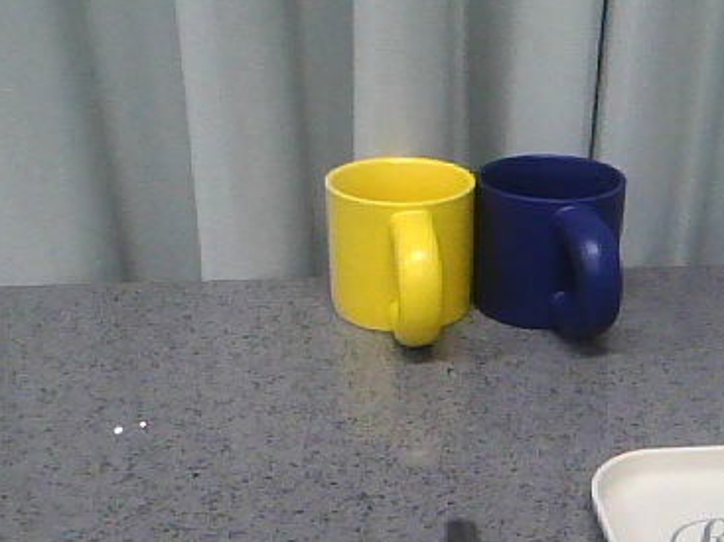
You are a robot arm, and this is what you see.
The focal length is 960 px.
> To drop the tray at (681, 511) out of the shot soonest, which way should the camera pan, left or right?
Left.
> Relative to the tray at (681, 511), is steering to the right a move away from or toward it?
Toward.
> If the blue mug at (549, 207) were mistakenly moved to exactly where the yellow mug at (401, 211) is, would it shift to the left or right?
Left.
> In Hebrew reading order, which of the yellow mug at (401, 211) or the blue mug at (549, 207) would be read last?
The yellow mug.
